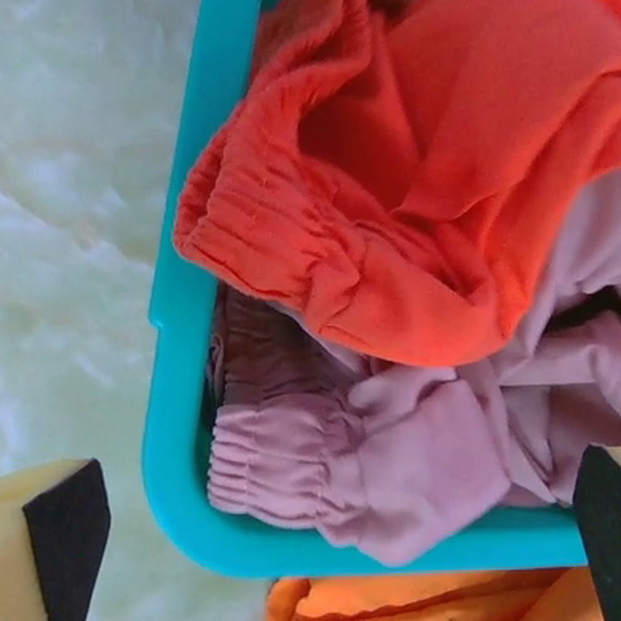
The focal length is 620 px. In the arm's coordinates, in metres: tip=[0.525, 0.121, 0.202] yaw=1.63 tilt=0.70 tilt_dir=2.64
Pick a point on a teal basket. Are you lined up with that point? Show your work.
Teal basket: pixel (187, 334)
Going straight down, the gripper lands at: (229, 424)
Offset right in the image ≈ -0.009 m
Offset up in the image ≈ 0.023 m
Image right, in the arm's axes = (cos(yaw), sin(yaw)) = (cos(1.63), sin(1.63)) = (-0.059, 0.998)
Image up, in the arm's axes = (-sin(yaw), cos(yaw)) = (-0.998, -0.059)
Move = offset right · image right + offset up · image up = -0.009 · (-0.059, 0.998) + 0.023 · (-0.998, -0.059) = (-0.022, -0.010) m
Goal = tip + move = (0.525, 0.121) + (-0.022, -0.010) = (0.503, 0.111) m
Distance to move = √((-0.022)² + (-0.010)²) = 0.024 m
Lined up (within 0.02 m)? 0.024 ≥ 0.02, so no
